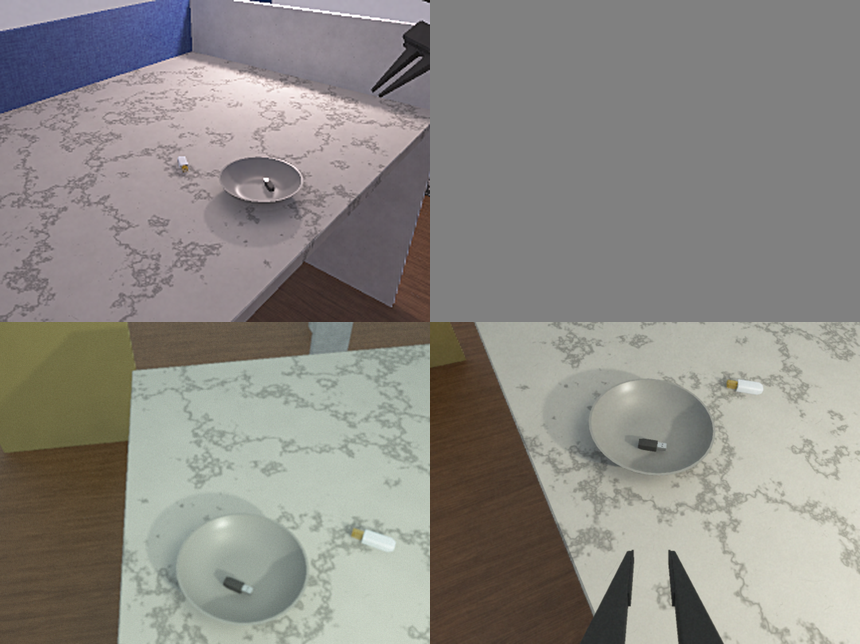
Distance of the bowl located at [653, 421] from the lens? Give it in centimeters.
roughly 44.4 cm

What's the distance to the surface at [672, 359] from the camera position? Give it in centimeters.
roughly 52.3 cm

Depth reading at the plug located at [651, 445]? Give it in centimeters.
roughly 40.8 cm

